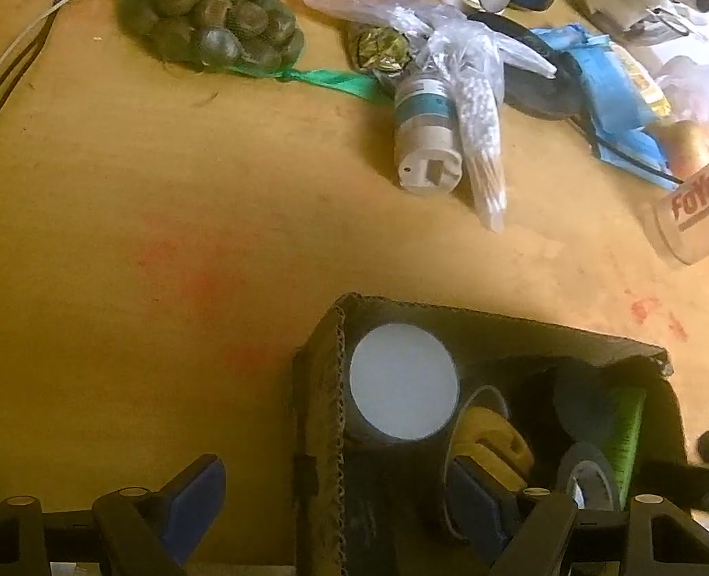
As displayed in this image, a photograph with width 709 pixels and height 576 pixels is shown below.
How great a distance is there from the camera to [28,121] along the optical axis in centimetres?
27.6

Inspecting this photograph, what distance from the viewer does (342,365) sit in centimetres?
19.8

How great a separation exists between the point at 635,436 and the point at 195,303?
283mm

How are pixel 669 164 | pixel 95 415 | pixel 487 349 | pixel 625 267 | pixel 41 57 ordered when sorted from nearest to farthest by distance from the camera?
pixel 95 415 < pixel 487 349 < pixel 41 57 < pixel 625 267 < pixel 669 164

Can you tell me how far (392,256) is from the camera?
0.328m

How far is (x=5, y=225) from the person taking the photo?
0.246m

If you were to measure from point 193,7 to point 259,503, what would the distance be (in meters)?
0.322

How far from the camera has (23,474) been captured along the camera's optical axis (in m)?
0.201

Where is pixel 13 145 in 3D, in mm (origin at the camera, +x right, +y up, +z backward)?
(-213, 97, -266)

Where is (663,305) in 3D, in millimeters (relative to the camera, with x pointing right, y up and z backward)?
(292, -9, -425)

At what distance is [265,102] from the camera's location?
0.345m

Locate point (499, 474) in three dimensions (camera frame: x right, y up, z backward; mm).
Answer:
(69, -87, -226)

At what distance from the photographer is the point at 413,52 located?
0.372 metres

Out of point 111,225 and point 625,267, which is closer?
point 111,225

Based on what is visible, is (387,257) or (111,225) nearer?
(111,225)

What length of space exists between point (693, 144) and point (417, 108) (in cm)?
38.7

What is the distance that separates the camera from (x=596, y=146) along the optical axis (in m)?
0.473

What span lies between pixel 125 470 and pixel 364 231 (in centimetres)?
20.1

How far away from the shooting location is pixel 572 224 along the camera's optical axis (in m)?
0.412

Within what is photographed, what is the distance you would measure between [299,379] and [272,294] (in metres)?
0.057

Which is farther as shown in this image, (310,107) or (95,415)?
(310,107)

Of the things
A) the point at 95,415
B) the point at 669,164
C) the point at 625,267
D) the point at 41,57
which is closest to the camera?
the point at 95,415
